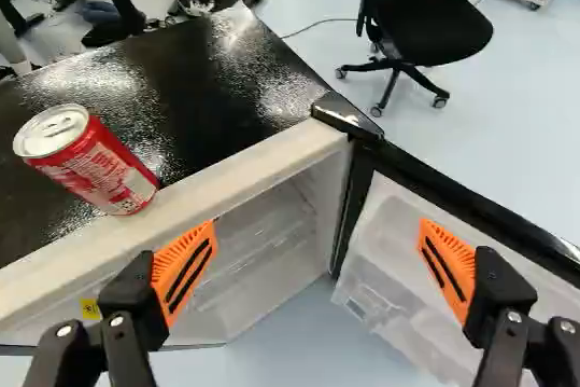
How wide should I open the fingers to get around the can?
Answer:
roughly 58 mm
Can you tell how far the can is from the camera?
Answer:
roughly 183 mm
